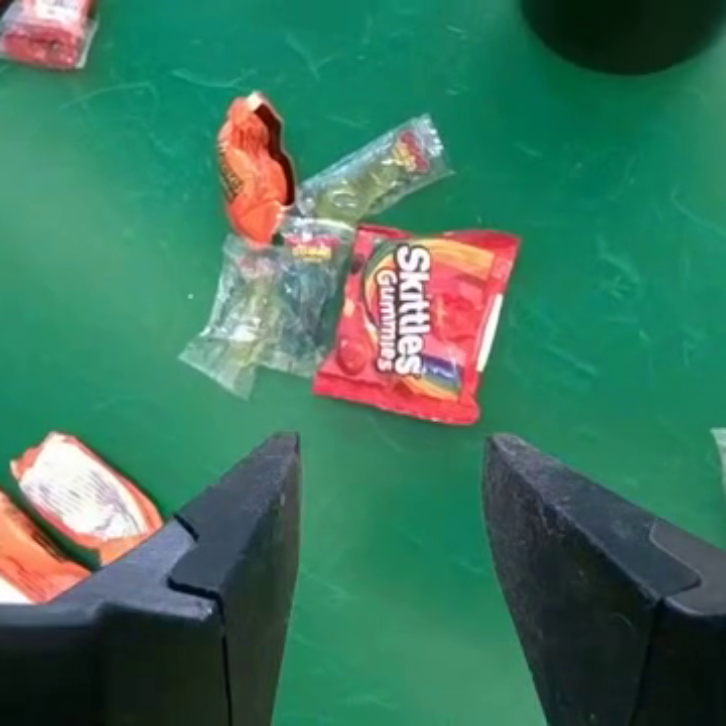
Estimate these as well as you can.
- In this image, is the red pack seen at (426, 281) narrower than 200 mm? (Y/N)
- Y
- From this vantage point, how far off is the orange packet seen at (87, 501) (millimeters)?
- 305 mm
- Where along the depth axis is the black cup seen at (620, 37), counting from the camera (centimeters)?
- 29.9 cm
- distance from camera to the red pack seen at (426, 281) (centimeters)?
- 30.2 cm
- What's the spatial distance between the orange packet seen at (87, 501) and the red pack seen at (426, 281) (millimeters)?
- 187 mm
